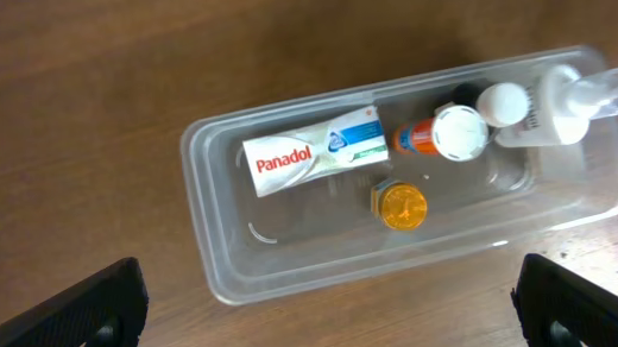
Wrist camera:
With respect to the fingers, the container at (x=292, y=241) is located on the left.
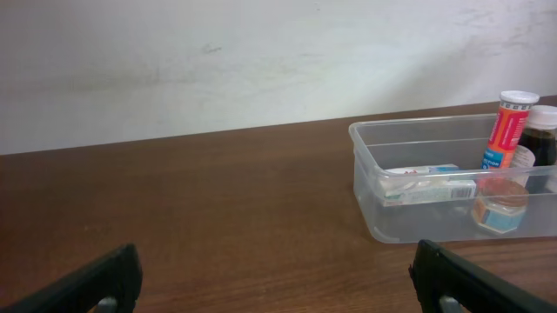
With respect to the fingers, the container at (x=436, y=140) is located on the right.
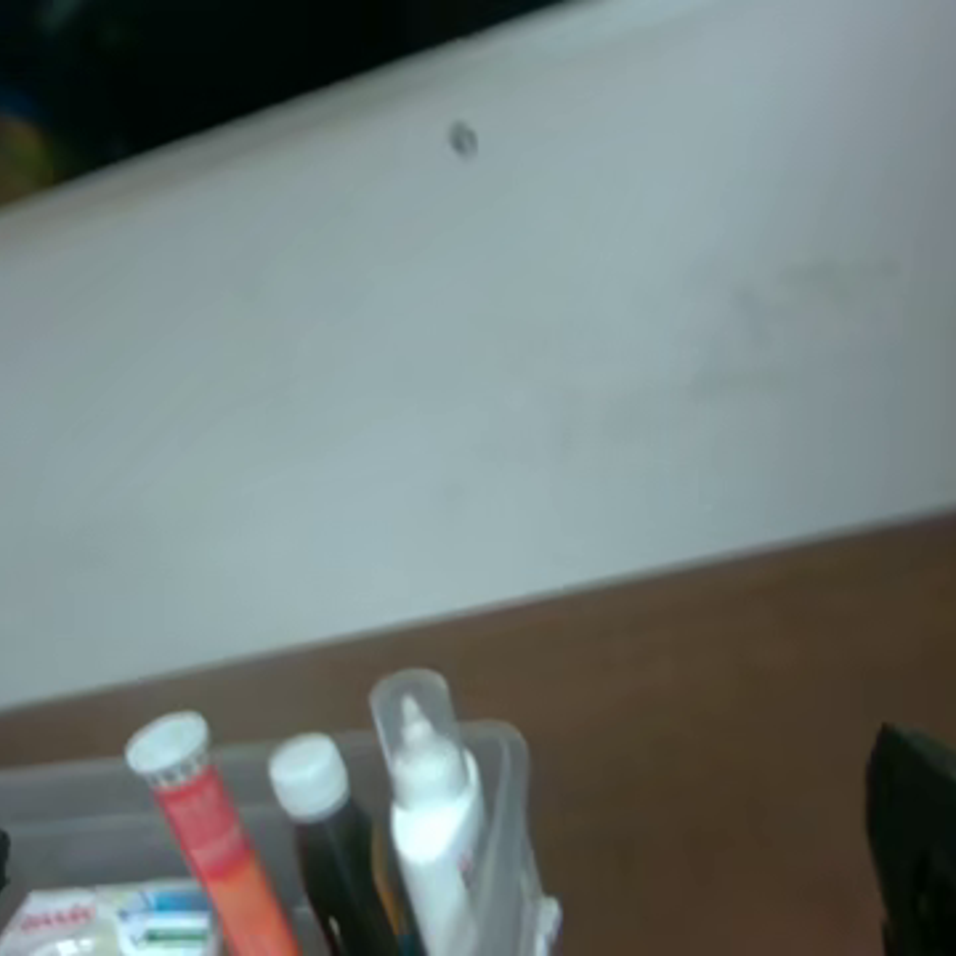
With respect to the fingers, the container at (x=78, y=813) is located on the left.
